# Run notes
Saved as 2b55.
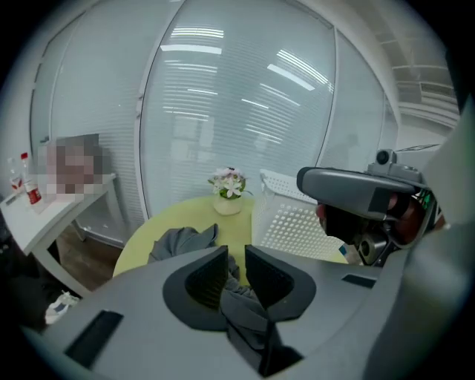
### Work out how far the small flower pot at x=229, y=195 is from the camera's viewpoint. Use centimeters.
38.9

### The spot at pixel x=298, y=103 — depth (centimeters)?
51.7

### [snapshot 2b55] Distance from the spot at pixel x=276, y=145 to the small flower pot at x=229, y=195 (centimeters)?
44.8

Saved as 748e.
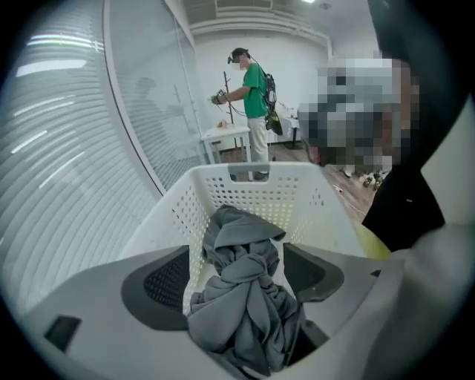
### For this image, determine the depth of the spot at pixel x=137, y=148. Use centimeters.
33.3

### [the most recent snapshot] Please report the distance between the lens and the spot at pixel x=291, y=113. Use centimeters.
217.8

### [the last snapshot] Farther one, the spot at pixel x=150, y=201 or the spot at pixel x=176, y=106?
spot at pixel x=176, y=106

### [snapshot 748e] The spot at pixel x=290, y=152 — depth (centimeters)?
245.4

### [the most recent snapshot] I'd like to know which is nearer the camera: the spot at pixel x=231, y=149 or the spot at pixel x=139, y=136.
spot at pixel x=139, y=136

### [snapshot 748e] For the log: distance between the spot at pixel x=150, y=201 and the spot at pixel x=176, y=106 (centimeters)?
73.6

